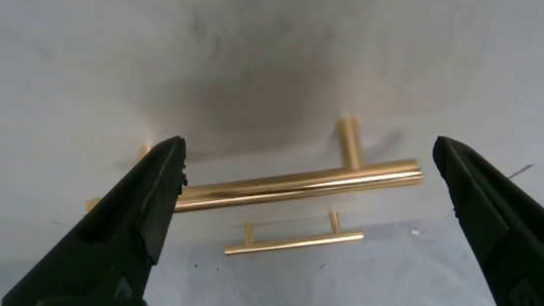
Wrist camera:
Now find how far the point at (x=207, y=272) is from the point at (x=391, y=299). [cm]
28.9 centimetres
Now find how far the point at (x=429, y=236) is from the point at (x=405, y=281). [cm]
7.8 centimetres
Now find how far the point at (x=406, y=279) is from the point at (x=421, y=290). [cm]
2.6 centimetres
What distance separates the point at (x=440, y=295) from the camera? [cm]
47.6 centimetres
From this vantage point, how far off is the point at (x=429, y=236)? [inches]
19.7 inches
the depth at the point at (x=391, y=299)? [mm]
486 millimetres
